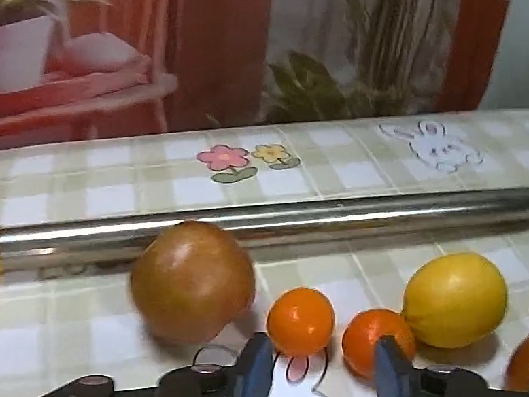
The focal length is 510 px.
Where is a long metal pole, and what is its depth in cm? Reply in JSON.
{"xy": [109, 240], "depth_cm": 29.0}
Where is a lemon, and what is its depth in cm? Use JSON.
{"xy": [456, 299], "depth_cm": 26.8}
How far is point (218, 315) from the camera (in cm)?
24.8
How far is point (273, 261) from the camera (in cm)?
32.8
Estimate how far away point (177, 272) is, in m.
0.24
